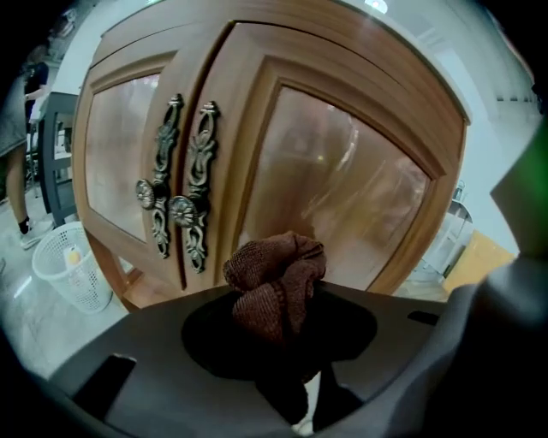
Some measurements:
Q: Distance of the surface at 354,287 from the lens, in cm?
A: Depth: 13cm.
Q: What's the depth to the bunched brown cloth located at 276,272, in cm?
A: I'd estimate 9cm.
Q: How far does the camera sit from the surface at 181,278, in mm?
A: 120mm, roughly.
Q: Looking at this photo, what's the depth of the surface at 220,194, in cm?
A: It's 9cm away.
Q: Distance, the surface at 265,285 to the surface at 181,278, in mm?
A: Looks like 112mm.
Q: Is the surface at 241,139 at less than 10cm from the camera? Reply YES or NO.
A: YES
